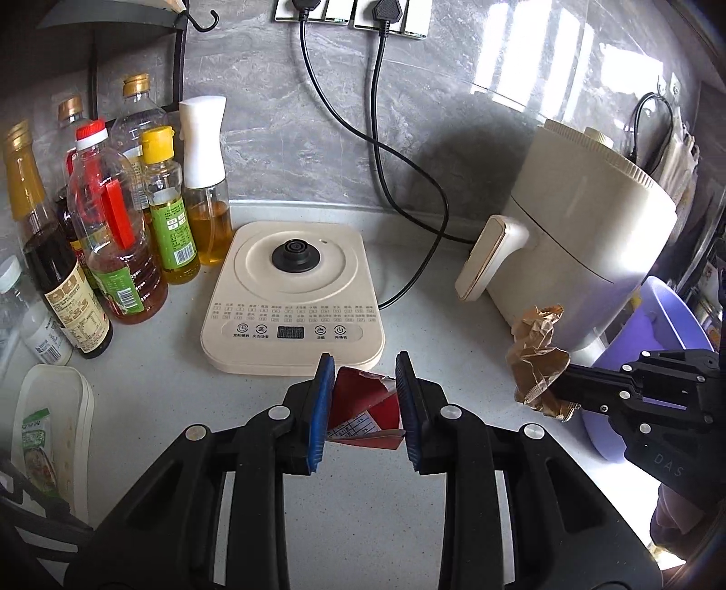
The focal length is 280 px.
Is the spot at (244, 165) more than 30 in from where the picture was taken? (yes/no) no
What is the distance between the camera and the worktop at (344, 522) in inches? 6.0
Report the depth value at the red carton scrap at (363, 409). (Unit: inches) 4.6
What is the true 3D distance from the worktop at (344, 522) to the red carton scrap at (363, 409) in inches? 4.8
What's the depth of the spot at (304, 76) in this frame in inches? 9.9
